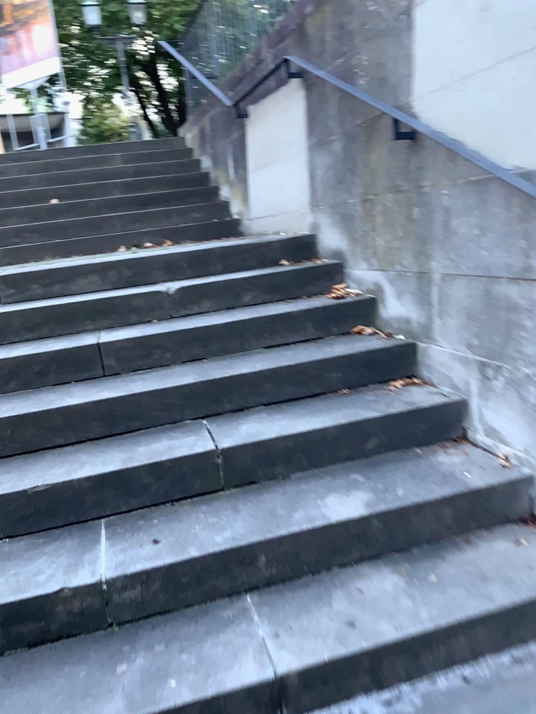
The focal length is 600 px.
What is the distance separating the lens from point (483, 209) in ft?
6.26

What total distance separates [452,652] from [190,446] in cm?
97

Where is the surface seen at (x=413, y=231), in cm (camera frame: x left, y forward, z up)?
(-58, 235, 46)

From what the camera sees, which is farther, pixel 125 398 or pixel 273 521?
pixel 125 398

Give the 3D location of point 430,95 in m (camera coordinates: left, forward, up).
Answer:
(-0.59, 2.15, 0.92)

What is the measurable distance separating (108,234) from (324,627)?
11.7 ft

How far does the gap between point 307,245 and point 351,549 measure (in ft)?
6.04

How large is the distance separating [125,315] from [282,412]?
95cm

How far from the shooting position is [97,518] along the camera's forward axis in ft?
6.05

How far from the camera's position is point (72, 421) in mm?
2104

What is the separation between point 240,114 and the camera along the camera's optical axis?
4547 mm

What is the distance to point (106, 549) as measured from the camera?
5.51 ft

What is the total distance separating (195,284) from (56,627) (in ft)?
5.53

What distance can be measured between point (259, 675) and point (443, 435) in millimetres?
1076

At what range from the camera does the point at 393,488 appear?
184 cm

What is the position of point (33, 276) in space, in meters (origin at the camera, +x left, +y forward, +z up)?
(1.18, 3.01, 0.37)

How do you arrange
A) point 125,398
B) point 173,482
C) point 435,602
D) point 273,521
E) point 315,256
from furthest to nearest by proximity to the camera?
point 315,256 → point 125,398 → point 173,482 → point 273,521 → point 435,602

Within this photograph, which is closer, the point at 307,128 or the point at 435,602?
the point at 435,602

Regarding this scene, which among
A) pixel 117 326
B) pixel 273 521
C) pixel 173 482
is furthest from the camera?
pixel 117 326

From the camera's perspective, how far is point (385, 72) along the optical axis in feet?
7.98

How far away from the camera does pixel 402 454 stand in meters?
2.05

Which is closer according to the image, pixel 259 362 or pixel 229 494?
pixel 229 494

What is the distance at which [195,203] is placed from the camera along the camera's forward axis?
16.2 ft
